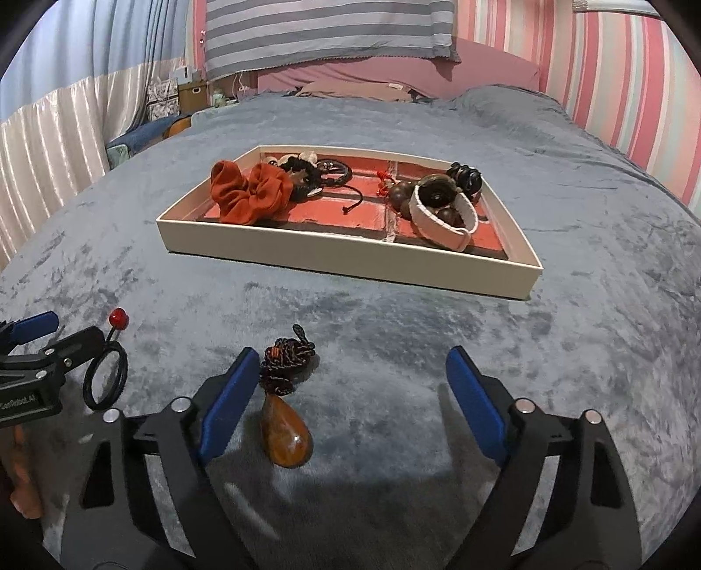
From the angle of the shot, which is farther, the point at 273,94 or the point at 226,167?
the point at 273,94

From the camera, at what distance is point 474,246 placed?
245mm

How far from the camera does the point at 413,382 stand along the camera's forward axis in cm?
14.2

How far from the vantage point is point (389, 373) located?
0.477ft

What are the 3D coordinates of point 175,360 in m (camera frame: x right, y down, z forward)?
(-0.109, 0.051, 0.138)

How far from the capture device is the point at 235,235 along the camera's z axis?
0.627ft

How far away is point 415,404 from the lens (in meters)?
0.132

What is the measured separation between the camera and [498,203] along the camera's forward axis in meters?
0.265

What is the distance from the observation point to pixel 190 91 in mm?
1436

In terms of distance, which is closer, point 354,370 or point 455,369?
point 455,369

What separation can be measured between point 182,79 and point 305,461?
238.5 centimetres

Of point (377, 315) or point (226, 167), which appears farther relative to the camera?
point (226, 167)

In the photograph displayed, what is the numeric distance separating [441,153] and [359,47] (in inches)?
56.98

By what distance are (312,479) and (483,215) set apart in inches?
12.32

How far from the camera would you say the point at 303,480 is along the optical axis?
100 mm

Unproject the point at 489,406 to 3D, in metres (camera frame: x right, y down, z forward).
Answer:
(0.044, 0.040, 0.071)

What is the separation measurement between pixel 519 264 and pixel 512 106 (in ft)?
4.485

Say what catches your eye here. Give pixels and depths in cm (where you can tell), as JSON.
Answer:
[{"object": "cream tray", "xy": [350, 258], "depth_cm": 19.1}, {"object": "rust scrunchie", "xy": [249, 193], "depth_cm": 24.7}, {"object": "white band", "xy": [443, 219]}, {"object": "dark cord", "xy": [288, 357]}]
